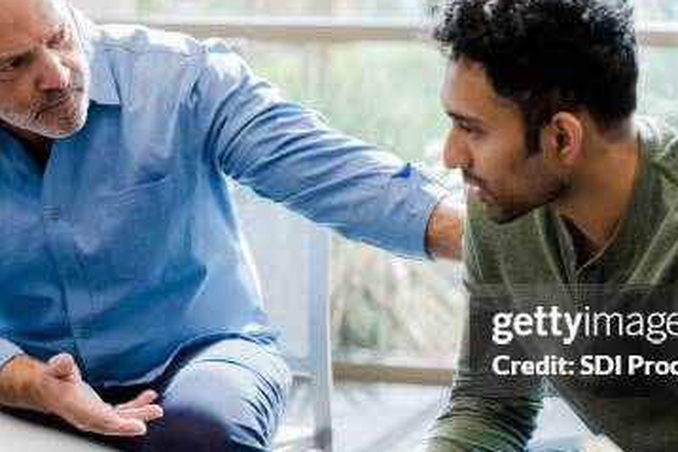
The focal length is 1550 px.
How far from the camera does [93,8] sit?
488 cm

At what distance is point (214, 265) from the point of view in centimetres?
239

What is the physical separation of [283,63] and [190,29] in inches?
12.2

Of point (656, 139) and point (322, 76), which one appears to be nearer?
point (656, 139)

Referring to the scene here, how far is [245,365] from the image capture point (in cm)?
226

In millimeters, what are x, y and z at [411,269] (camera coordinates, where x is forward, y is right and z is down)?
(4549, 214, 128)

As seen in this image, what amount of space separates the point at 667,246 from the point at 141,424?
73cm

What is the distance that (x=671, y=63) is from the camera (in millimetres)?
4309

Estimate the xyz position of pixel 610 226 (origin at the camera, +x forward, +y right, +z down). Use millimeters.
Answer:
(1792, 315, 0)

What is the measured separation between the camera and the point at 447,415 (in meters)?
1.94

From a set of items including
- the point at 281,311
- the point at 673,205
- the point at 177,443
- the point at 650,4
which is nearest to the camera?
the point at 673,205

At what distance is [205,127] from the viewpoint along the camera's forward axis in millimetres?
2376

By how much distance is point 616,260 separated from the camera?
70.1 inches

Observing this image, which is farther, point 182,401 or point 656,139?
point 182,401

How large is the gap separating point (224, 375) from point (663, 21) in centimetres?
252

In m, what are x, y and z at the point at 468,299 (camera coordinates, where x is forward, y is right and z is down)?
(1.95, 0.16, 0.09)

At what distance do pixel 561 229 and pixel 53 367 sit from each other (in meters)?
0.74

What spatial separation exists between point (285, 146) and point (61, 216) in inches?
13.8

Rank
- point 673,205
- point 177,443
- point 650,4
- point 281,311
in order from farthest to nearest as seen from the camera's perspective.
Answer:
1. point 650,4
2. point 281,311
3. point 177,443
4. point 673,205

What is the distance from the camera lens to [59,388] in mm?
2109

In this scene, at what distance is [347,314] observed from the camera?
4628 mm

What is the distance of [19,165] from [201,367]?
428 millimetres

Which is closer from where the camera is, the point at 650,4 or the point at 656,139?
the point at 656,139
